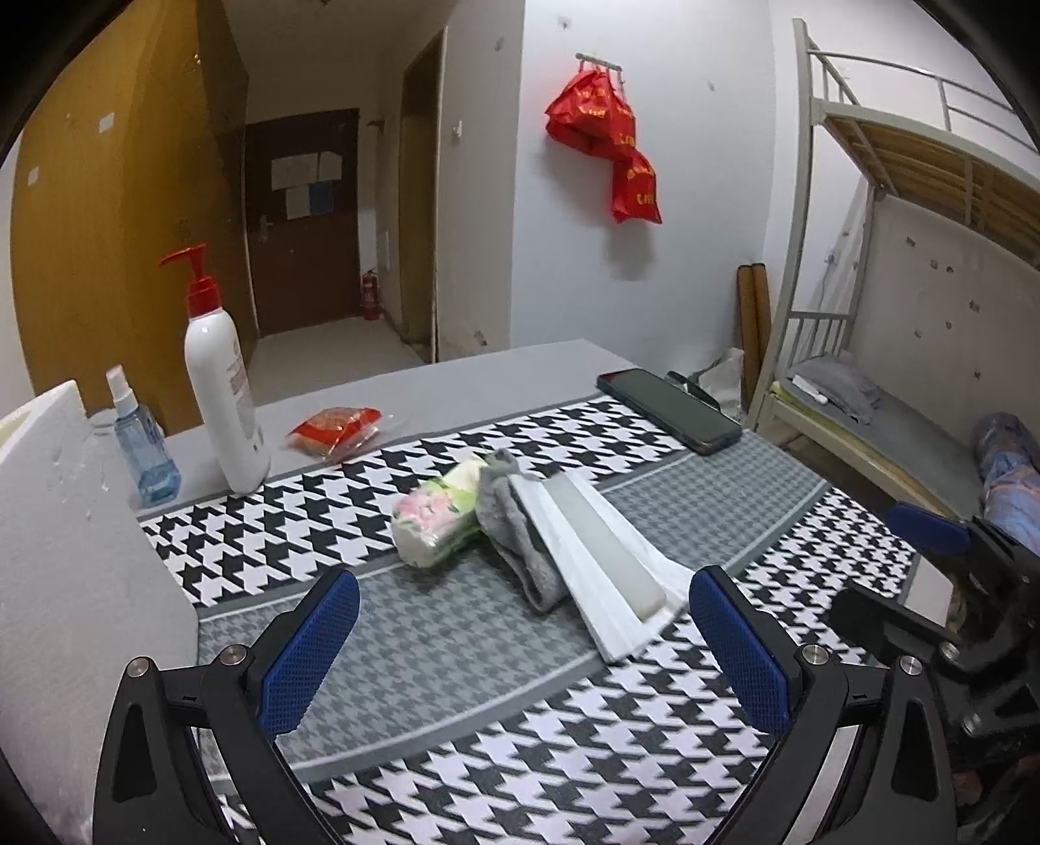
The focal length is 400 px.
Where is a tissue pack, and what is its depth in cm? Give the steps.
Position in the image: (435, 515)
Opposite edges: (423, 481), (465, 540)
Span in pixels = sqrt((465 - 423)^2 + (540 - 481)^2) = 72 px
Real span: about 4.2 cm
Depth = focal length * real span / span in pixels = 400 * 4.2 / 72 = 23.3 cm
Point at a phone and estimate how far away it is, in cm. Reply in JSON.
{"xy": [669, 409], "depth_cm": 39.0}
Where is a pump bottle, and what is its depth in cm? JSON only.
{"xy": [218, 390], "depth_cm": 22.2}
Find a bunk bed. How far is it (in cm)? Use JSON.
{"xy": [805, 217], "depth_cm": 83.8}
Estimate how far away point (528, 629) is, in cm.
19.9
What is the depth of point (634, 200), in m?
1.185
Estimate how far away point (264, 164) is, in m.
2.182
